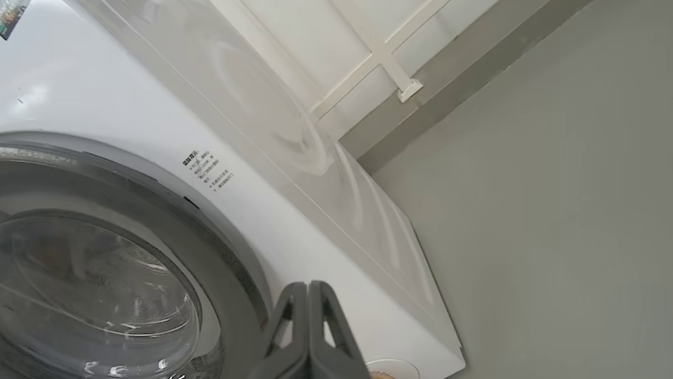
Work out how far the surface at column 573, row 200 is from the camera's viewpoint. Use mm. 745 millimeters
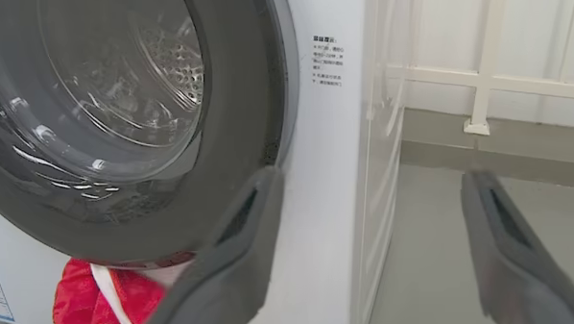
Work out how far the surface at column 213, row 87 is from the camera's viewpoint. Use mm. 472 millimeters
